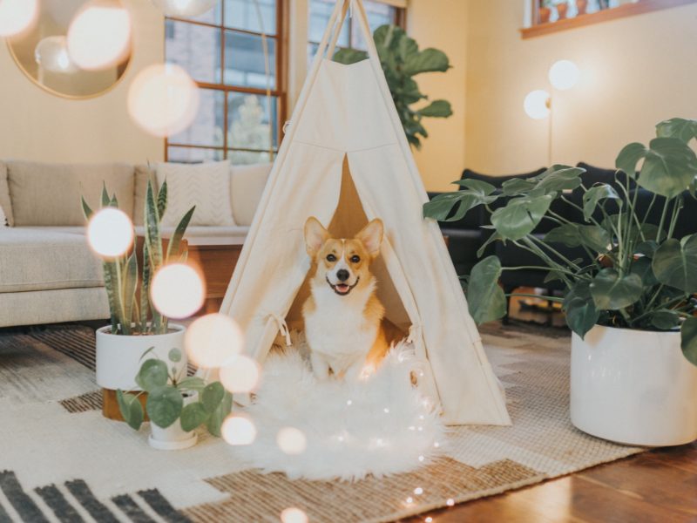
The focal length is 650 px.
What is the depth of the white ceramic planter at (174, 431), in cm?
169.0
